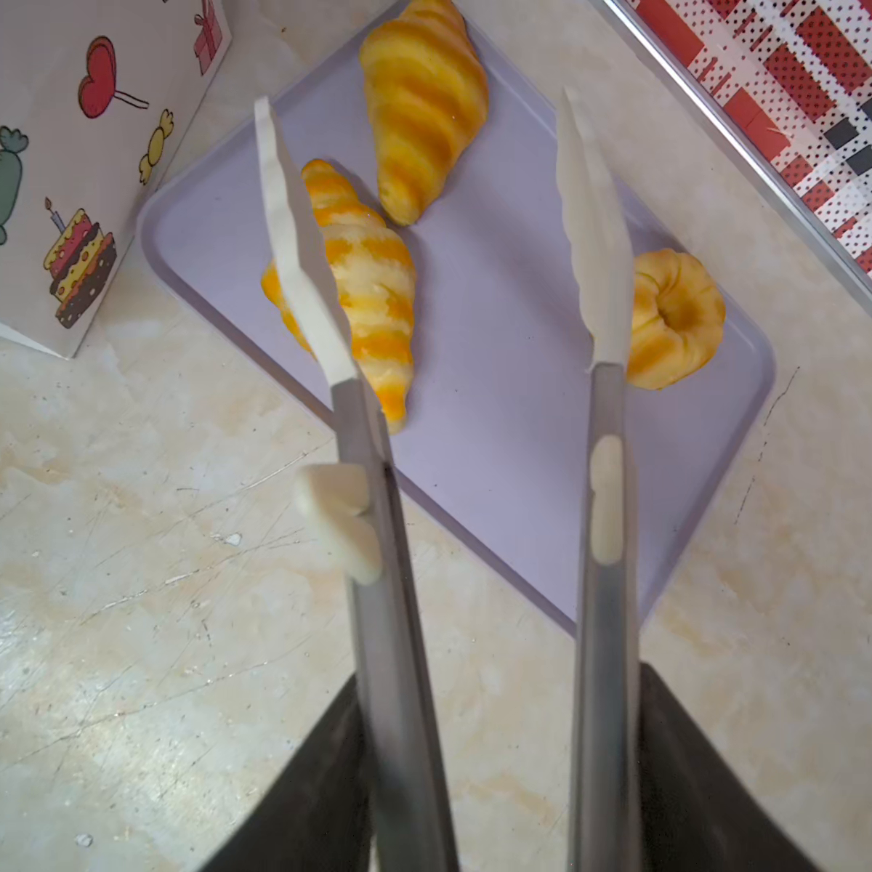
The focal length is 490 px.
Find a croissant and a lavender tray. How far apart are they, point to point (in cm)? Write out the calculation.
Croissant: pixel (426, 77), depth ≈ 29.7 cm
Lavender tray: pixel (489, 446), depth ≈ 32.1 cm
Difference across the image ≈ 21.4 cm
Depth difference = 32.1 − 29.7 = 2.4 cm
Straight-line distance = √(difference across the image² + depth difference²) = √(21.4² + 2.4²) = 21.5 cm
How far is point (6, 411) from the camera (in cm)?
24.8
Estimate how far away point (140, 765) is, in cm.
24.5
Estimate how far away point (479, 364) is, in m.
0.327
